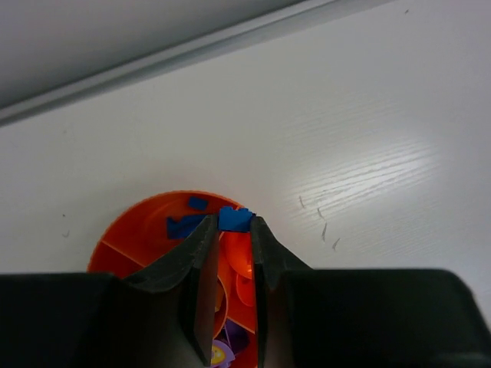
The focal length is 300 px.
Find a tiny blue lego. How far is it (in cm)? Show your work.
Position in the image: (232, 220)
Edge pixels: (218, 218), (250, 220)
Apparent span = sqrt((250 - 218)**2 + (220 - 218)**2) = 32 px
Real span ~ 1.5 cm
Depth = focal length * real span / apparent span = 300 * 1.5 / 32 = 14.1 cm
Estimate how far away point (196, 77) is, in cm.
31.7
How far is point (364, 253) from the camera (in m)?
0.310
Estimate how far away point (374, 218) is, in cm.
31.2
